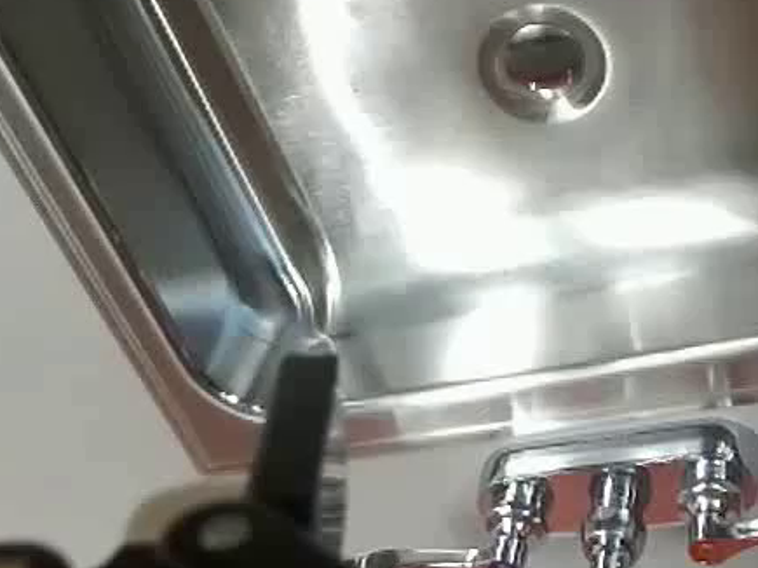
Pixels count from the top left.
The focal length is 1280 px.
The width of the drain at pixel [539, 46] is 6.4 cm.
The drain at pixel [539, 46] sits 64.7 cm from the camera.
